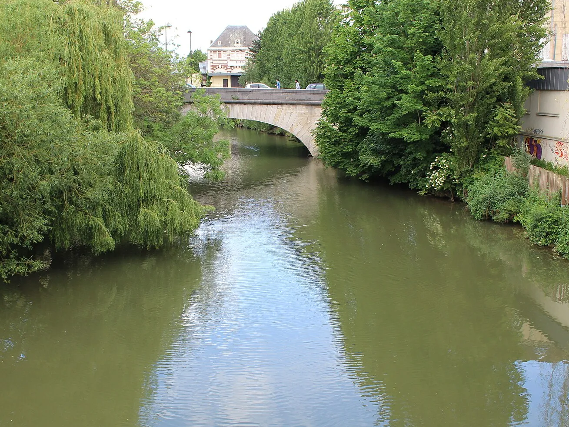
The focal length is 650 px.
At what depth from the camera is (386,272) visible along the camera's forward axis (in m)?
15.9

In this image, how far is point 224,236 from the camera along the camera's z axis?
19.0 meters

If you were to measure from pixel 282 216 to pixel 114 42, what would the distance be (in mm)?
8251

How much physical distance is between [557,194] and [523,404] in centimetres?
964

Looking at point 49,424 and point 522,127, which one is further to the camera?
point 522,127

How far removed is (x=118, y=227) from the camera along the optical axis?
15.4 m

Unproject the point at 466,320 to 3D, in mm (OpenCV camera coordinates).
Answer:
(3637, 2141, 13041)

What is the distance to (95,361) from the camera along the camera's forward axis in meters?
11.0

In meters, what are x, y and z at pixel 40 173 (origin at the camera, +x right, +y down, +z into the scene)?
(-5.10, -0.83, 13.34)

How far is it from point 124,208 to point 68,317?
139 inches

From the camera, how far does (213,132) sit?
74.3 ft

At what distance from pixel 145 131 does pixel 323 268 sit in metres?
8.43

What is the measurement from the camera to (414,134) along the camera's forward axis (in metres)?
23.4

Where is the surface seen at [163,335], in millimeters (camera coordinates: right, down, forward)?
(-2310, 2328, 12147)

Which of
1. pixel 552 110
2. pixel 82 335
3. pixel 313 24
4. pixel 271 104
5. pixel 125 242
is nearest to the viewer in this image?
pixel 82 335

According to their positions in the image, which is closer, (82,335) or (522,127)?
(82,335)

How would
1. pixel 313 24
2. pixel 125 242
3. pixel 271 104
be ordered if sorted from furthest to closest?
1. pixel 313 24
2. pixel 271 104
3. pixel 125 242

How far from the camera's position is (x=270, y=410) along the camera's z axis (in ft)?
30.5

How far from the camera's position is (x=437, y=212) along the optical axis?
22875 millimetres

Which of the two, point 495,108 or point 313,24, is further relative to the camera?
point 313,24

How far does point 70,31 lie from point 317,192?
44.6 ft

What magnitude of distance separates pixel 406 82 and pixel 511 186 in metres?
5.70

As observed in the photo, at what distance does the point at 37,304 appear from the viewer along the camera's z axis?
44.2 ft
